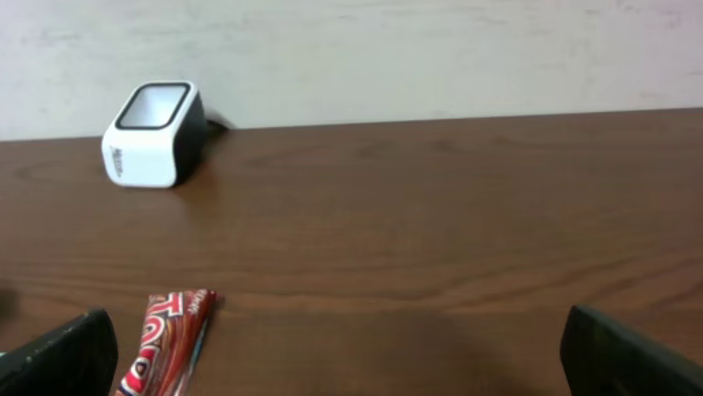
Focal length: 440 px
[request] How far away does point x=388, y=316 sit from the point where this was shot?
[reply] 31.5 cm
[request] Depth to point x=245, y=219, please.
[reply] 42.3 cm
[request] Which one's further back, point x=201, y=269 or point x=527, y=152?
[reply] Point x=527, y=152
[request] Distance of point x=298, y=288 from the lens?
[reply] 34.2 cm
[request] Please compute the straight-line distance between point x=83, y=372 and point x=245, y=219.
[reply] 34.8 cm
[request] Can you tell me which is farther away, point x=597, y=305 or point x=83, y=372?
[reply] Point x=597, y=305
[request] How far is point x=527, y=152 to point x=388, y=316?
[reply] 28.7 cm
[request] In three-dimensional space, how far apart are point x=298, y=288 and point x=597, y=305?
[reply] 21.3 cm
